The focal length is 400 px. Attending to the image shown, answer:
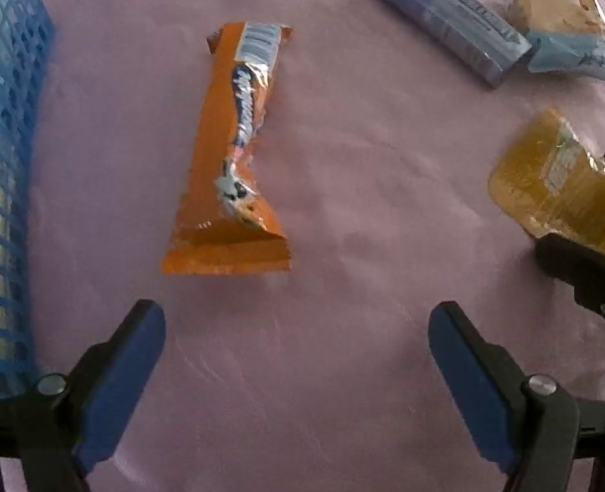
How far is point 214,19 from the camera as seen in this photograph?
0.497 ft

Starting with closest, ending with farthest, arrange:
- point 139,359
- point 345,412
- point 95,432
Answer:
1. point 95,432
2. point 139,359
3. point 345,412

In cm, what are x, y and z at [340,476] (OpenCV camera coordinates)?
(1.2, 7.2, 10.7)

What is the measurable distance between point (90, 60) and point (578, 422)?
0.215m

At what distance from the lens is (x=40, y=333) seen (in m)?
0.118

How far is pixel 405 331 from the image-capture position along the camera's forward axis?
0.118 metres

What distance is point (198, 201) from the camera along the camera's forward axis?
0.357 ft

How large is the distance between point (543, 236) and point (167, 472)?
15.2cm

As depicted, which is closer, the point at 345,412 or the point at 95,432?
the point at 95,432

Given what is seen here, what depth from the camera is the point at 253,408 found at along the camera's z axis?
113mm

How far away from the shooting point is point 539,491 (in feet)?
0.154

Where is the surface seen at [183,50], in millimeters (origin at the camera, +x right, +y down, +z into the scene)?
(-51, -82, 147)

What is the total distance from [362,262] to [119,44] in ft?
0.472

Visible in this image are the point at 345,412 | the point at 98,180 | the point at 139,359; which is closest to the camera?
the point at 139,359

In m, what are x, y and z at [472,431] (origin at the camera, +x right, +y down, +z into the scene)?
(0.040, 0.045, 0.080)

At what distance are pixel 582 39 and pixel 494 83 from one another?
0.055 m

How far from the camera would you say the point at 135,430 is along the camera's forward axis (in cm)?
11.0

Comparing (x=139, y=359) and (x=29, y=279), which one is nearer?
(x=139, y=359)

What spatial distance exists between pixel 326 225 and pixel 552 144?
3.89 inches

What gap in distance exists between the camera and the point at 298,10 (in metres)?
0.152

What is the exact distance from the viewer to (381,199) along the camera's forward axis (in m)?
0.129

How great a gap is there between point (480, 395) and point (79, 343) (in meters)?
0.122
